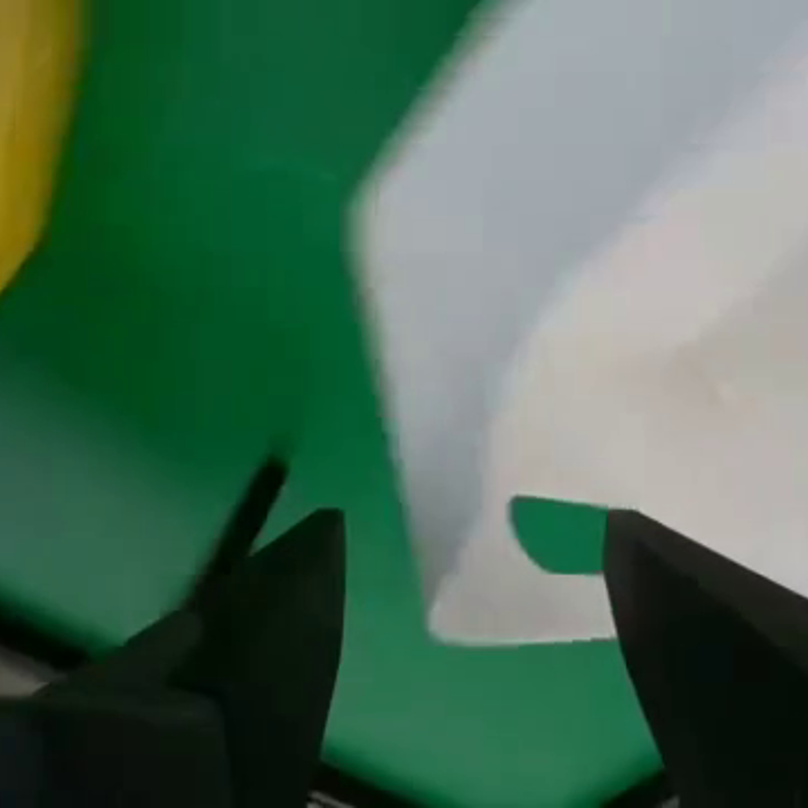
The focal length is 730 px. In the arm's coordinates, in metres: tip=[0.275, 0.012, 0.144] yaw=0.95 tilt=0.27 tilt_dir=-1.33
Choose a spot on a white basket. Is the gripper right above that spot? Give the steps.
White basket: pixel (770, 317)
Spot straight below the gripper: (531, 229)
Gap right in the picture ≈ 0.077 m
Gap up in the picture ≈ -0.022 m
Picture right, in the arm's axes = (cos(yaw), sin(yaw)) = (cos(0.95), sin(0.95)) = (0.582, 0.813)
Picture up, in the arm's axes = (-sin(yaw), cos(yaw)) = (-0.813, 0.582)
Move = gap right × picture right + gap up × picture up = 0.077 × (0.582, 0.813) + (-0.022) × (-0.813, 0.582) = (0.063, 0.050) m
Target = tip + move = (0.275, 0.012) + (0.063, 0.050) = (0.338, 0.062) m
Distance to move = √(0.063² + 0.050²) = 0.080 m
Lined up (within 0.02 m)? 0.080 ≥ 0.02, so no
